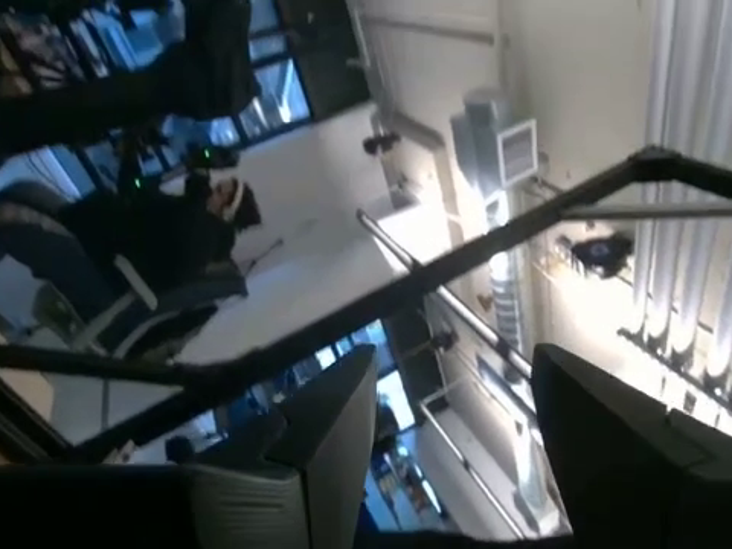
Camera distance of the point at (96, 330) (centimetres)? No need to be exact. ~221 cm
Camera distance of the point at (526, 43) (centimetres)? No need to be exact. ~281 cm
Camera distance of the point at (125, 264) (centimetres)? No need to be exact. ~214 cm
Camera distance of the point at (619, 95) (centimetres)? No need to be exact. ~236 cm
